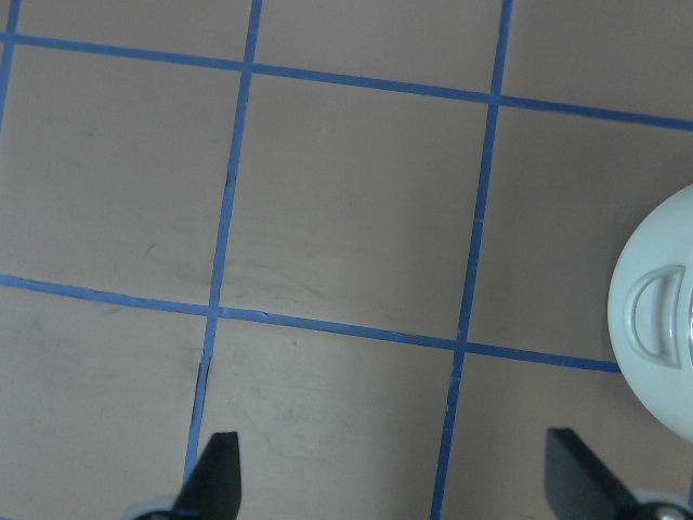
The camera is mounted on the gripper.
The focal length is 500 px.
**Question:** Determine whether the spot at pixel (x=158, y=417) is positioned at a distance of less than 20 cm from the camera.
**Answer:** No.

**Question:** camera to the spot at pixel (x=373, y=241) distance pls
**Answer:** 48.1 cm.

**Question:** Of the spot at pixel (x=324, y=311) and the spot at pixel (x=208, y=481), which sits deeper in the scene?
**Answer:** The spot at pixel (x=324, y=311).

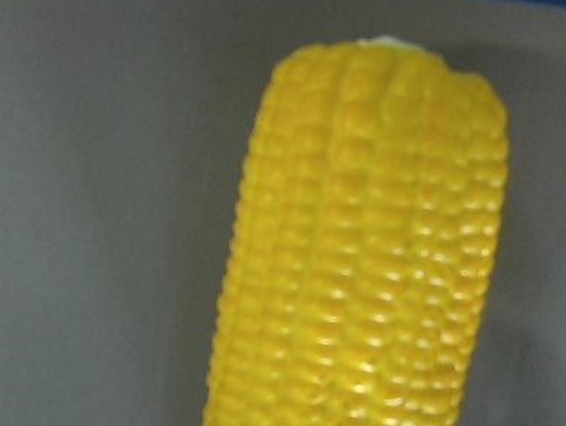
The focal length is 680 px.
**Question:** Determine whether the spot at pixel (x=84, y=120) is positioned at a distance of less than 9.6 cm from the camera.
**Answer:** No.

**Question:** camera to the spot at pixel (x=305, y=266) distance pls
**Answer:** 12.0 cm.

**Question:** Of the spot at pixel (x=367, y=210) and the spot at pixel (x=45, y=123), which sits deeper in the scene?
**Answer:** The spot at pixel (x=45, y=123).

